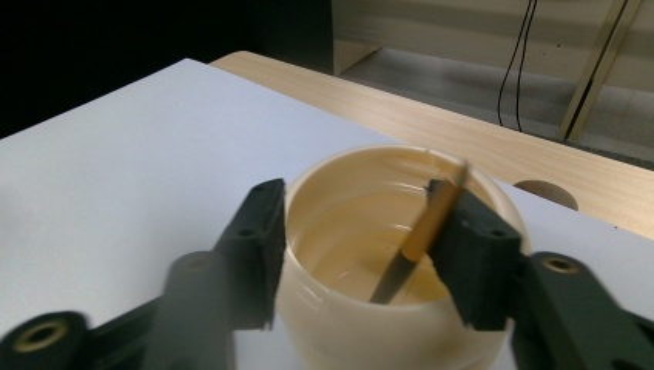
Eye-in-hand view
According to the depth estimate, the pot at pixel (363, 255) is 192 millimetres from the camera.
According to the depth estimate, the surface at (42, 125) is 445 millimetres from the camera.
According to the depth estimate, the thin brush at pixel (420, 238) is 90 millimetres from the camera.
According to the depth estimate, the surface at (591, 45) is 1061 millimetres from the camera.
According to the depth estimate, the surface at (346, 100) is 432 millimetres from the camera.
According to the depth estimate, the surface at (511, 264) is 71 millimetres from the camera.
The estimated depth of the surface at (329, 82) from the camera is 476 millimetres.
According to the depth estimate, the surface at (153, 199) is 302 millimetres from the camera.
